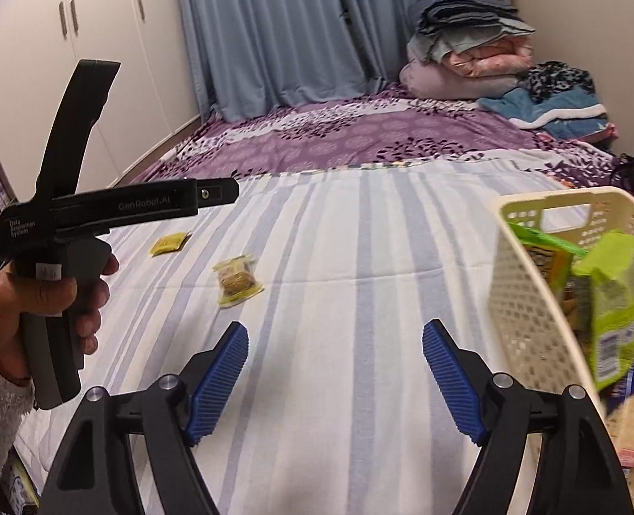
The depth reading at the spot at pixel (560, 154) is 565 millimeters.
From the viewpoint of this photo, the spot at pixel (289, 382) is 229 millimeters away.
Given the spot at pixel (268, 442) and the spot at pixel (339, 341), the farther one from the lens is the spot at pixel (339, 341).
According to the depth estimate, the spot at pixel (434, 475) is 138 millimeters from the camera.
